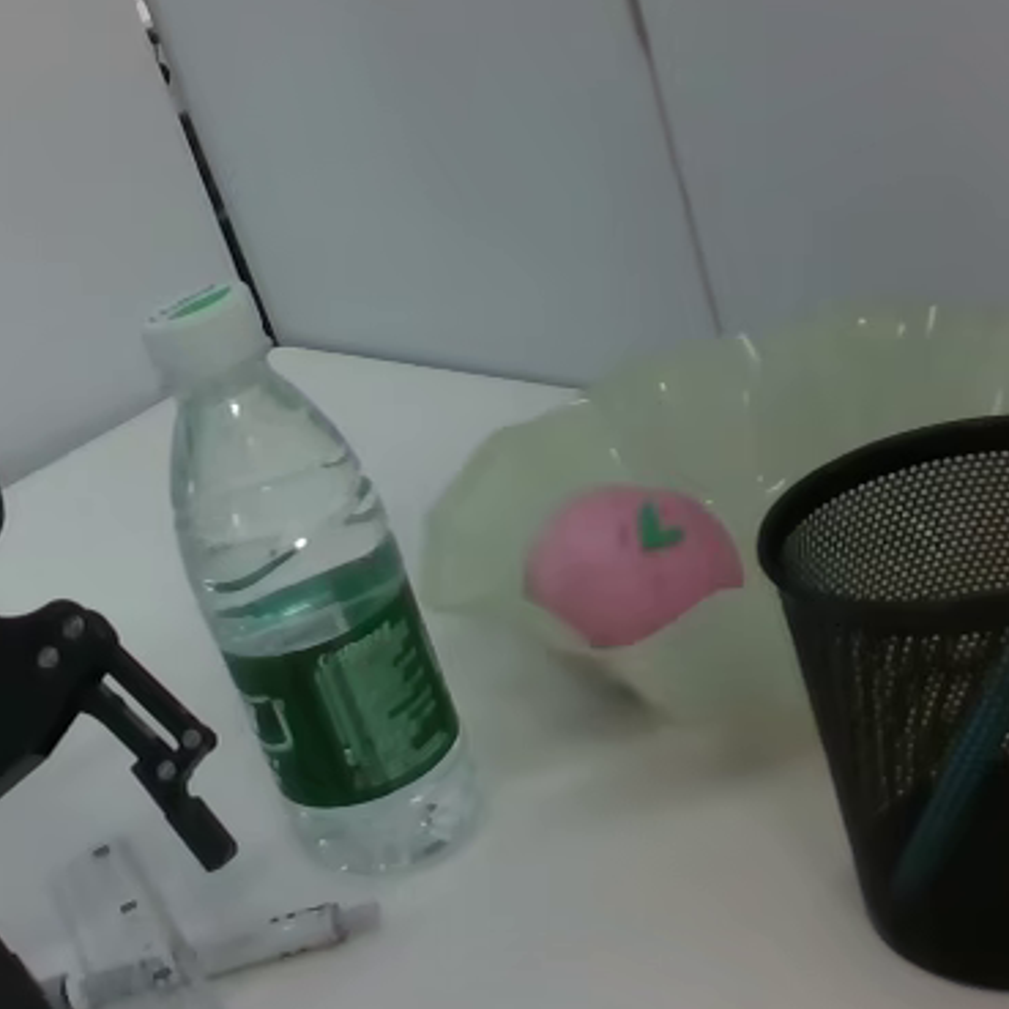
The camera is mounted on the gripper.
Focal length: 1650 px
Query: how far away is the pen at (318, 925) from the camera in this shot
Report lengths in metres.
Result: Somewhere near 0.472 m.
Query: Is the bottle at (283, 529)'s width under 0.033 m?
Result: nope
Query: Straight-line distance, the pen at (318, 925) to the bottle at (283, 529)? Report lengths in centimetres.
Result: About 11.5 cm, straight-line.
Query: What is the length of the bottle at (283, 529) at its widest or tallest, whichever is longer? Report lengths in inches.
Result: Looks like 7.0 in.
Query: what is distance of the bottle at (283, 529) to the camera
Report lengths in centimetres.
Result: 45.1 cm or so.
